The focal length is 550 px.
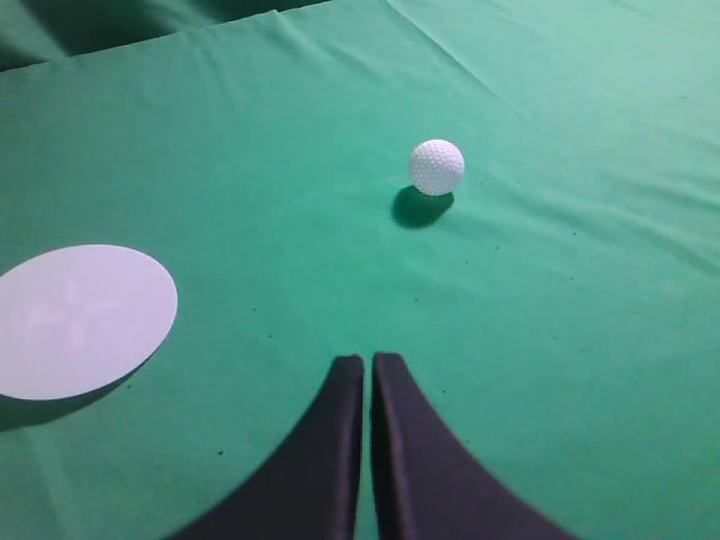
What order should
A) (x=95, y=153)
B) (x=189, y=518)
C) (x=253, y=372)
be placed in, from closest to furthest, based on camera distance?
(x=189, y=518) → (x=253, y=372) → (x=95, y=153)

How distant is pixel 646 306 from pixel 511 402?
0.346ft

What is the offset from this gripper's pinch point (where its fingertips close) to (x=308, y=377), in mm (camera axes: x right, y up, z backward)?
(-30, -38, -183)

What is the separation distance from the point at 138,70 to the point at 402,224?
14.50 inches

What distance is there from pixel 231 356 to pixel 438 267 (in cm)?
13.9

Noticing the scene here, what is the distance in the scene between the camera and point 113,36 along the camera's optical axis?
25.44 inches

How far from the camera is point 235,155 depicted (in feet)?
1.512

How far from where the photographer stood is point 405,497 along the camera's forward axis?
0.226ft

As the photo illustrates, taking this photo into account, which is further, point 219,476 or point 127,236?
point 127,236

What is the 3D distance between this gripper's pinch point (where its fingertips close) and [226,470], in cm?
18.0

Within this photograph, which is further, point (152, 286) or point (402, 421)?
point (152, 286)

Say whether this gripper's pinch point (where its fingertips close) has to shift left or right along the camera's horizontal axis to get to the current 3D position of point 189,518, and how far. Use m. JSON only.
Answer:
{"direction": "left", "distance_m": 0.080}

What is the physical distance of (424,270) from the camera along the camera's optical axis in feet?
1.162

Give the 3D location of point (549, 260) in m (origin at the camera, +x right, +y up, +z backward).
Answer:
(0.121, -0.006, -0.353)

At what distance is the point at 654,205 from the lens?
0.383 metres

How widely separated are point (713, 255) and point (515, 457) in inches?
7.55

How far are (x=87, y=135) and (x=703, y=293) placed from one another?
492 mm

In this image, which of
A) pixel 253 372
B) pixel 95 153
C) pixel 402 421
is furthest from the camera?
pixel 95 153

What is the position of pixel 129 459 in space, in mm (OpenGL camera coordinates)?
(-114, -104, -278)

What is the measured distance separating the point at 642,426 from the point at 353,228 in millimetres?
209

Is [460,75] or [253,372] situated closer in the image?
[253,372]

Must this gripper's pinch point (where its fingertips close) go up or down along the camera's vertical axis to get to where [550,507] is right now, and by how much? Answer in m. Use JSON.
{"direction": "down", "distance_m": 0.083}

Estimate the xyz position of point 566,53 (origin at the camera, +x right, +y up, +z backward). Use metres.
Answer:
(0.204, 0.195, -0.550)

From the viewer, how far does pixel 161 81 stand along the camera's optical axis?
0.562m

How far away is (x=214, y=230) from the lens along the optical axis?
15.57 inches

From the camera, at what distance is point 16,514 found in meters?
0.261

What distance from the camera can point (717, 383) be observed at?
0.286m
